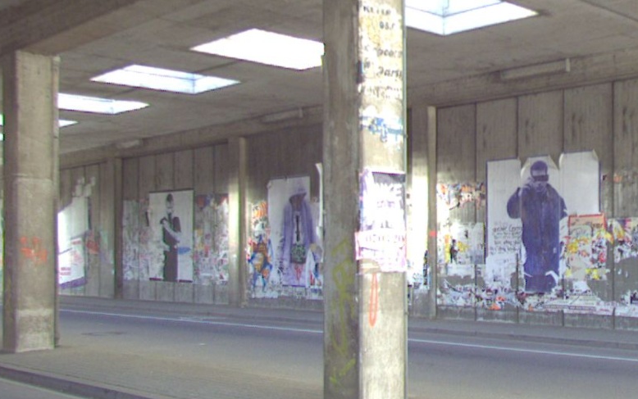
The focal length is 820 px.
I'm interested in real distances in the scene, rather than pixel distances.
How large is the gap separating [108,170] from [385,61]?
22.9m

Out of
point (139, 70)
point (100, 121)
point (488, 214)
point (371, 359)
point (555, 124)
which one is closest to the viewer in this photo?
point (371, 359)

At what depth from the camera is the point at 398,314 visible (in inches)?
269

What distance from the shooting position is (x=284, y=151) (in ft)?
70.9

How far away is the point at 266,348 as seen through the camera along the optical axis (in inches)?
523

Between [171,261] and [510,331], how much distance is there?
13.8 meters

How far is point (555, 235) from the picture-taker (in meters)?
15.0

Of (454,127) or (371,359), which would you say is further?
(454,127)

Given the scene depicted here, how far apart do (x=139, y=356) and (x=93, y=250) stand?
1877cm

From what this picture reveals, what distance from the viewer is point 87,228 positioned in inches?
1199

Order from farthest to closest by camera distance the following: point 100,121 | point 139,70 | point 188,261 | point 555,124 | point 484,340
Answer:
point 188,261 → point 100,121 → point 139,70 → point 555,124 → point 484,340

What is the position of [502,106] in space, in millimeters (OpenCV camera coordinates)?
(3674, -1838, 16144)

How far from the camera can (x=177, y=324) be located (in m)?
19.4

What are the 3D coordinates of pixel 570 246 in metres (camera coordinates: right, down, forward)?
(4.67, 0.83, 14.72)

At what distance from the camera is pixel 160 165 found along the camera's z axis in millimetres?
26662

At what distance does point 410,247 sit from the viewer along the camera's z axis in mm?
7143

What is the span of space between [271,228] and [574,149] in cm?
954

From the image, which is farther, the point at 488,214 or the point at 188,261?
the point at 188,261

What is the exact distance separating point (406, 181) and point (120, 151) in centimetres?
2206

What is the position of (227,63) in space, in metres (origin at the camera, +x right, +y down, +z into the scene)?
(-1.58, -2.40, 15.63)

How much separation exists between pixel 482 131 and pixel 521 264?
2830 millimetres

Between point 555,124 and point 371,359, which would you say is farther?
point 555,124

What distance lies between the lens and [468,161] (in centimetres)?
1681
